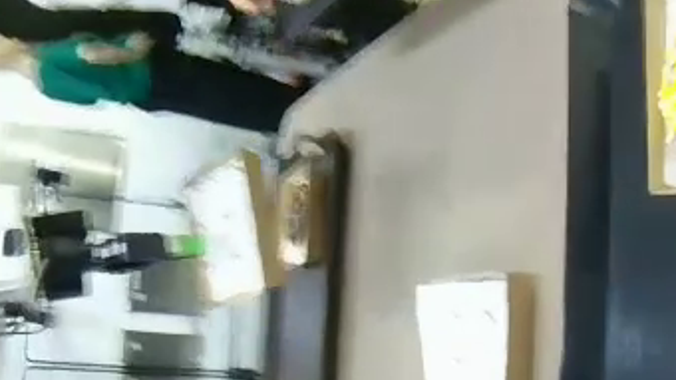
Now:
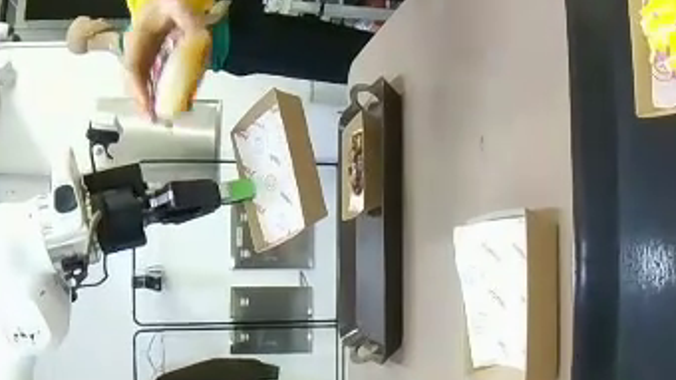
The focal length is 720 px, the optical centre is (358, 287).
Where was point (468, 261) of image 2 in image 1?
[429, 320]
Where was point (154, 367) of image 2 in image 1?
out of view
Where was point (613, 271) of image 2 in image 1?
[600, 337]
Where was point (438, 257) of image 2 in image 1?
[384, 314]
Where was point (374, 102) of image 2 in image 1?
[320, 154]
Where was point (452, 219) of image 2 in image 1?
[409, 277]
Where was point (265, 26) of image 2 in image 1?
[178, 66]
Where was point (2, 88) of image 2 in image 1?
out of view
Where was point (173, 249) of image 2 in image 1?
hidden
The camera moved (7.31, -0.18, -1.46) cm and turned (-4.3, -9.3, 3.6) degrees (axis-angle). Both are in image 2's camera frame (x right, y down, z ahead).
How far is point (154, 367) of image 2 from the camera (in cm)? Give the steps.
Same point in image 1: out of view, so can't triangulate
Depth by eye ≈ 434.5 cm
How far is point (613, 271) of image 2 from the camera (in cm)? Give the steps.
Same point in image 1: (600, 337)
Lens distortion: too large to triangulate
Depth by eye ≈ 45.6 cm
